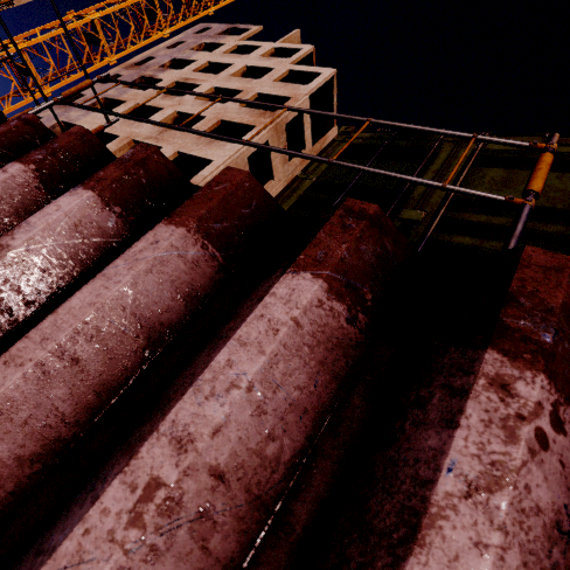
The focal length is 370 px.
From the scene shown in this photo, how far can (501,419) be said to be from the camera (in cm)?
71

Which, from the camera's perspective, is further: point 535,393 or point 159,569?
point 535,393

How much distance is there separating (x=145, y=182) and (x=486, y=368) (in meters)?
1.37

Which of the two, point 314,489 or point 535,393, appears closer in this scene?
point 535,393

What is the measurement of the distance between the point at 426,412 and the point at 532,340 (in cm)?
27

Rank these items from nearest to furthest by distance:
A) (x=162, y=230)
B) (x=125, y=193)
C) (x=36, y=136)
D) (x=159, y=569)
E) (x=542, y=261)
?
(x=159, y=569) < (x=542, y=261) < (x=162, y=230) < (x=125, y=193) < (x=36, y=136)

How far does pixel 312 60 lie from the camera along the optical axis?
3064cm

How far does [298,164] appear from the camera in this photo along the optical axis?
86.2 feet

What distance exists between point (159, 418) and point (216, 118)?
25.3 meters

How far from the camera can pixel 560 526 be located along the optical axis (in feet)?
2.21

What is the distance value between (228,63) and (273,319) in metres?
34.3

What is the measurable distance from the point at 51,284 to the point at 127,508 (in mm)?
888

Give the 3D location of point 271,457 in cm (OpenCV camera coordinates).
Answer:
(-3, 37, 80)

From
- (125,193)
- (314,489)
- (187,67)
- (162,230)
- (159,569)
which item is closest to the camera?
(159,569)

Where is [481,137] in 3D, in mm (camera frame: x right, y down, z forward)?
(1068, -808, 2088)

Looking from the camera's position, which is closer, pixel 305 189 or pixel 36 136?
pixel 36 136

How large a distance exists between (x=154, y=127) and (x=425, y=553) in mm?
26697

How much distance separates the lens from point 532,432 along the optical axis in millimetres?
703

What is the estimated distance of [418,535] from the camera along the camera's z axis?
0.61 meters

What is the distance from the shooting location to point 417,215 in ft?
8.90

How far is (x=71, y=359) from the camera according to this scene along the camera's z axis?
37.3 inches

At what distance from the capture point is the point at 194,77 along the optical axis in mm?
28559

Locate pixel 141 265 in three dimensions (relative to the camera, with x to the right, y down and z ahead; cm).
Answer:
(-43, -6, 110)
